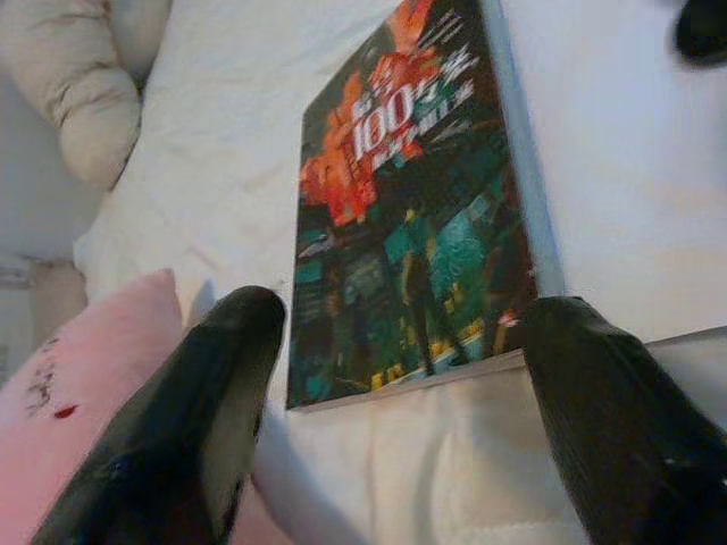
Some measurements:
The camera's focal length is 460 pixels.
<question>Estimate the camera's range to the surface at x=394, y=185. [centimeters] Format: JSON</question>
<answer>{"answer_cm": 20.9}</answer>
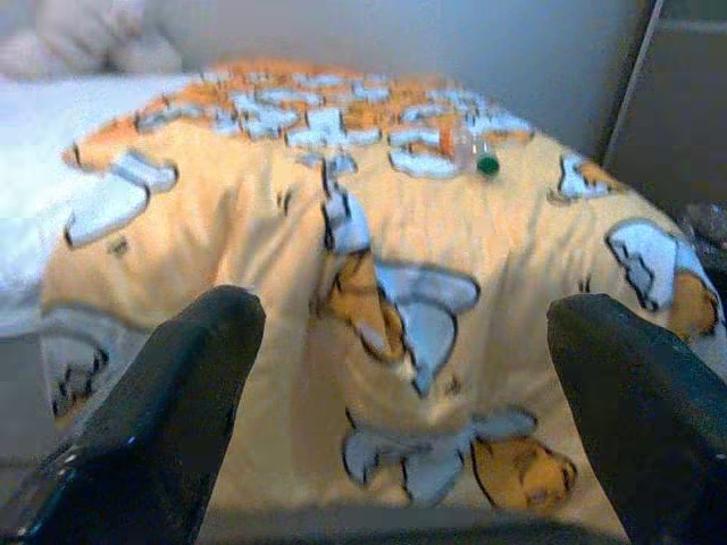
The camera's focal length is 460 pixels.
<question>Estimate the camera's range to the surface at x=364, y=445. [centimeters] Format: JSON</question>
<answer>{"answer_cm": 55.3}</answer>
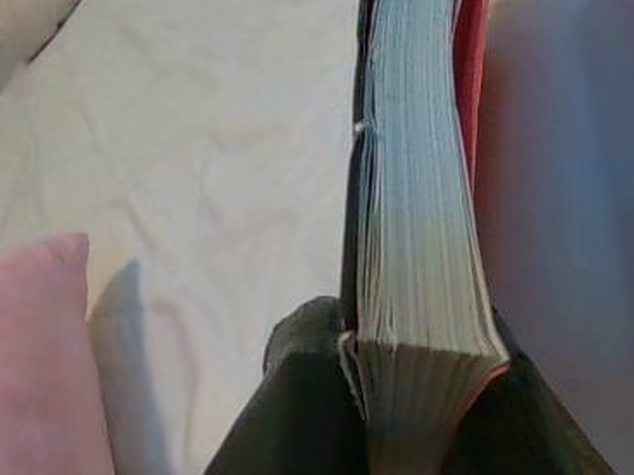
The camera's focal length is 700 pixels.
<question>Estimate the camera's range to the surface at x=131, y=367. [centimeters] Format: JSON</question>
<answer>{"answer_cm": 33.8}</answer>
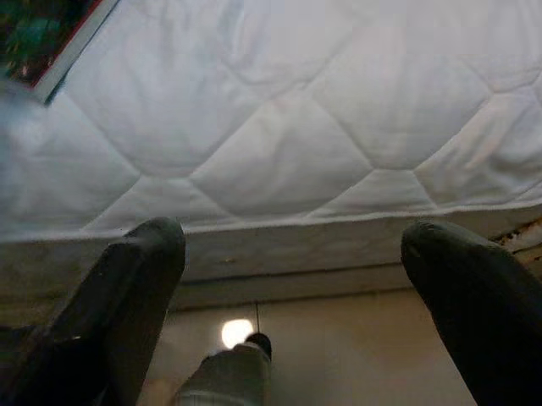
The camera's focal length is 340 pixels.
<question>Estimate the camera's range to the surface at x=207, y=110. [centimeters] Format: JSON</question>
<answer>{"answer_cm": 25.3}</answer>
